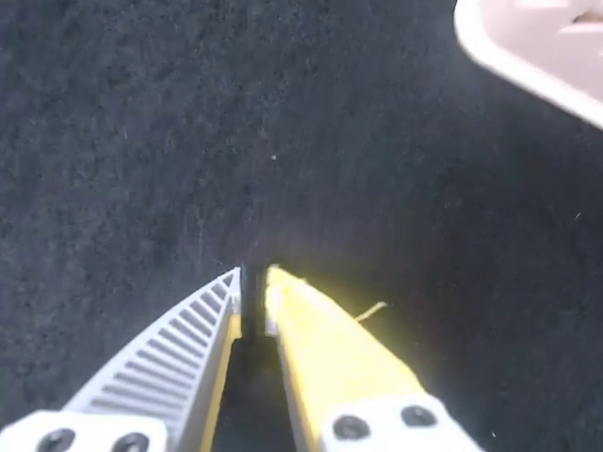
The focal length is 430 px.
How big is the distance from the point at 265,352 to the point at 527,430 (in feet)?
0.317

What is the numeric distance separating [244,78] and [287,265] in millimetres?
66

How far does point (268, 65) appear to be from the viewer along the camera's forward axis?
5.95 inches

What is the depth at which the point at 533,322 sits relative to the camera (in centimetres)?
15.4

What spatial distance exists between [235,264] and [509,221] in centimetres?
10.1

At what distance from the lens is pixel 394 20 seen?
0.526ft

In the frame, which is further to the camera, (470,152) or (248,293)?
(470,152)

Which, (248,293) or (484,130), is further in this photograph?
(484,130)

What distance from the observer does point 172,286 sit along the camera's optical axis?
0.447ft

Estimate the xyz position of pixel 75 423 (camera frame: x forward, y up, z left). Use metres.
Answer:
(0.071, -0.033, 0.035)

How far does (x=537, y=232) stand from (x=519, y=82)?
5.4 cm

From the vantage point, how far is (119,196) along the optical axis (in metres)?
0.137

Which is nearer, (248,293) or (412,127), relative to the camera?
(248,293)

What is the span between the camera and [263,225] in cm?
14.4

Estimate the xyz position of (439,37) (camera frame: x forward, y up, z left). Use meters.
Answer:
(0.162, 0.069, -0.056)

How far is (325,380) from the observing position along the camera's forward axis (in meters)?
0.085

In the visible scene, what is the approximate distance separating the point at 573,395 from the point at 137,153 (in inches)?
6.84

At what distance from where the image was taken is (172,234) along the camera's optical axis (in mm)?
138

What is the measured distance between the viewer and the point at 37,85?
5.43 inches

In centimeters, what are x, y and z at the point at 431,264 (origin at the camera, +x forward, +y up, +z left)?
(14.9, -1.5, -4.9)

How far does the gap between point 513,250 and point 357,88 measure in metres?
0.082
